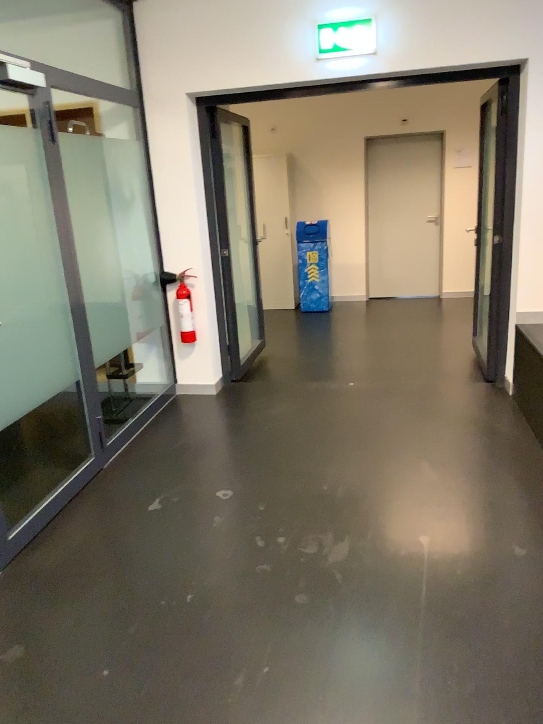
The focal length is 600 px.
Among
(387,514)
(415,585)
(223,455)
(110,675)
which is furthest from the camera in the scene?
(223,455)

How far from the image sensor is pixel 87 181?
12.8 ft

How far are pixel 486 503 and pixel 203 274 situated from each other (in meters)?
2.41

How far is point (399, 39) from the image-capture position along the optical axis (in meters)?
3.55

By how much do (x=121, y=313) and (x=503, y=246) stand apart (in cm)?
269

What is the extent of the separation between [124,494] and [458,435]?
187 centimetres

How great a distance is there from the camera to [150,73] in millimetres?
3887

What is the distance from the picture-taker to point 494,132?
3.83 meters

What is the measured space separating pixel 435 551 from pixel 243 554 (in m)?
0.78

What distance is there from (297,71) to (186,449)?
2.39 metres

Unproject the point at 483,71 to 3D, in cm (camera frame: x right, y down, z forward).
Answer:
(129, -171, 362)

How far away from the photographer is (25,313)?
8.79 feet

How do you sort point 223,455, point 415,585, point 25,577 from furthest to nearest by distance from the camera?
point 223,455, point 25,577, point 415,585

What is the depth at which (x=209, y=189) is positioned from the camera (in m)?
4.16

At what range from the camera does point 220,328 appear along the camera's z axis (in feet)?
14.5

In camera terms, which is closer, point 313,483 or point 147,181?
point 313,483

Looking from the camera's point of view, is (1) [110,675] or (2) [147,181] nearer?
(1) [110,675]

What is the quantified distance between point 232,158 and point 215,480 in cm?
279

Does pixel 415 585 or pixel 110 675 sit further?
pixel 415 585

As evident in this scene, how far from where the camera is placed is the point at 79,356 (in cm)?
312

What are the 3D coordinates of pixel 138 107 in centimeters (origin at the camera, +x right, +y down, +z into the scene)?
(-87, -162, 395)

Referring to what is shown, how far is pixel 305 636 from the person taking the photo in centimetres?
200

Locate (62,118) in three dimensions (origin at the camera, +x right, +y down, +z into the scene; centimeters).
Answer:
(-131, -148, 379)
